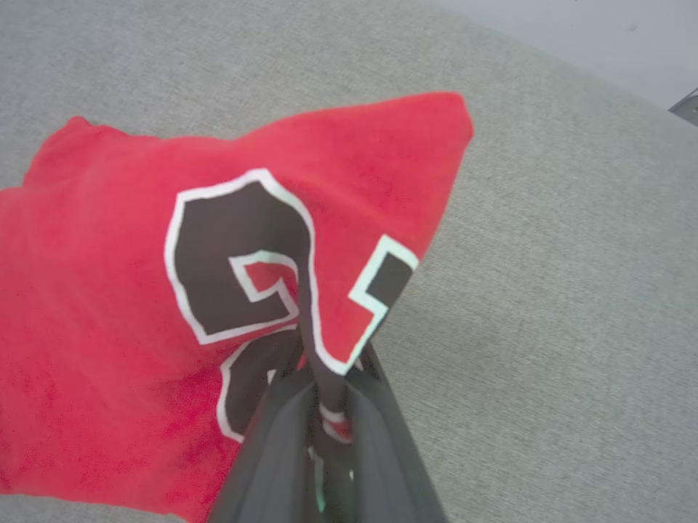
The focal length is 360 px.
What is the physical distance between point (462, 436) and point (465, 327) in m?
0.053

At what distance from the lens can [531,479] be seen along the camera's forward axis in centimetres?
17.9

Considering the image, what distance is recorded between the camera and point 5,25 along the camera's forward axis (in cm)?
19.4

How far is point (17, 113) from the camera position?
0.180m

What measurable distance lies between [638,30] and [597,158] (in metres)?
0.261

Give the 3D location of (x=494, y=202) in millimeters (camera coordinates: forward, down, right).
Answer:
(213, -34, 83)

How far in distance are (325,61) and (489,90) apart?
0.360ft

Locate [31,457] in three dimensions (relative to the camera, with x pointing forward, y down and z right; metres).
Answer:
(0.128, 0.077, -0.124)

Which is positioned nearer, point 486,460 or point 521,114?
point 486,460

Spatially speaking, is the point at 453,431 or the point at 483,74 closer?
the point at 453,431

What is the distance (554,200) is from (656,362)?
0.106 metres

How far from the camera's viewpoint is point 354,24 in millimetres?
239

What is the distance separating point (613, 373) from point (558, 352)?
0.034 metres

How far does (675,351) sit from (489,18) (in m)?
0.387

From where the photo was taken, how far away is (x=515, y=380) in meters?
0.189

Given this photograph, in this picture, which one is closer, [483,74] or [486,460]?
[486,460]

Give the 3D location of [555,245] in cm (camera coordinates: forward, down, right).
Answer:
(21.4, -0.9, 11.9)

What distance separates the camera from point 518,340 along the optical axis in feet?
0.637

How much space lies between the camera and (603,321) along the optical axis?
0.207m

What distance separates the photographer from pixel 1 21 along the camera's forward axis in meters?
0.194

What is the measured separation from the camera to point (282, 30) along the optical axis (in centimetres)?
22.5
